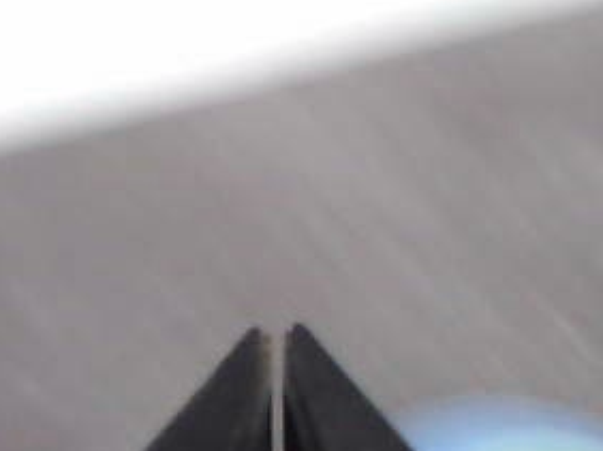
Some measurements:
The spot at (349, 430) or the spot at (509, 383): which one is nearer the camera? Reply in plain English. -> Of the spot at (349, 430) and the spot at (509, 383), the one in front from the camera's view is the spot at (349, 430).
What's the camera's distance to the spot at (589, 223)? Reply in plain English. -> In this image, the depth of the spot at (589, 223) is roughly 27.1 inches.
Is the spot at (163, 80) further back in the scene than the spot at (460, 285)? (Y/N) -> Y
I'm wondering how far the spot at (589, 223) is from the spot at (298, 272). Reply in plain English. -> The distance separating the spot at (298, 272) and the spot at (589, 223) is roughly 8.4 inches.
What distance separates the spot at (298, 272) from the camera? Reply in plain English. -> The depth of the spot at (298, 272) is 25.0 inches.
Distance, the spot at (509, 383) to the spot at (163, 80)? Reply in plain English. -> The actual distance between the spot at (509, 383) and the spot at (163, 80) is close to 14.8 inches.
